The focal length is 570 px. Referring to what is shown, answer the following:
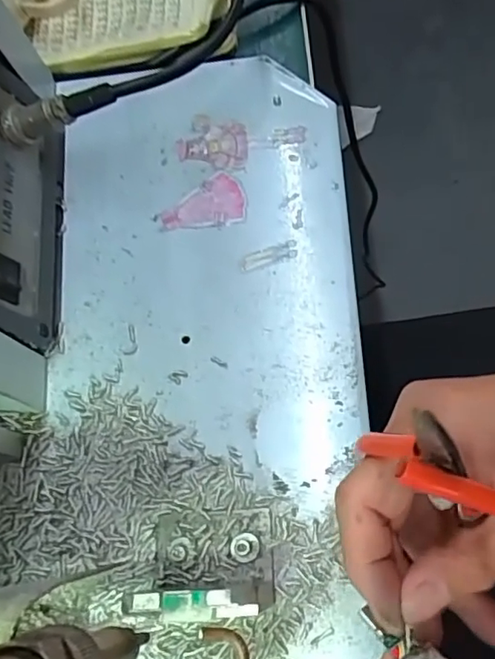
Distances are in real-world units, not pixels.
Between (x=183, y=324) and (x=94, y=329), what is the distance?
44 millimetres

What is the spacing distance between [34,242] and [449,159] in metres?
1.196

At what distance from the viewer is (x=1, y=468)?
0.273m

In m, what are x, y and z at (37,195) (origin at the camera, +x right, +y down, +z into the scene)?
(-0.097, -0.061, 0.307)

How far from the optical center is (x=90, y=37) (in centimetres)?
37.6

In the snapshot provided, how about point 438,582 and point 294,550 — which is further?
point 294,550

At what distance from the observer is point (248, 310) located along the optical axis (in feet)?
0.920

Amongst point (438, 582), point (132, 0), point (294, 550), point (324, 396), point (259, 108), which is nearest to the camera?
point (438, 582)

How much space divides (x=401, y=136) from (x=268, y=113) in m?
1.084

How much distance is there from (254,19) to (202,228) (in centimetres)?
14.3

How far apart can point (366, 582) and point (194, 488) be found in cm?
11.5

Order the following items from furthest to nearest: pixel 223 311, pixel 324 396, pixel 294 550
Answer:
pixel 223 311
pixel 324 396
pixel 294 550

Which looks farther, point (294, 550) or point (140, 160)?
point (140, 160)

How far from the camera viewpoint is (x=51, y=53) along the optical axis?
1.232 feet

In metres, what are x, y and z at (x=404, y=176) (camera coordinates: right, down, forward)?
(0.366, -0.344, 1.322)

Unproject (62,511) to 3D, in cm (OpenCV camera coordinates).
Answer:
(-8.0, 8.2, 26.0)

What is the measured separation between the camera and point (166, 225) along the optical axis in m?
0.306

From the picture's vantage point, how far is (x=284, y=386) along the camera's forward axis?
263 mm

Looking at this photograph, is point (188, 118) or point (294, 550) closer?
point (294, 550)

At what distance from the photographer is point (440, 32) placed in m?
1.278

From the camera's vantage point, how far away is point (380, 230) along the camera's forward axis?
135.5 centimetres

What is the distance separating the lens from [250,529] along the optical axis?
0.239 m

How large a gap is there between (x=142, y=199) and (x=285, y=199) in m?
0.074
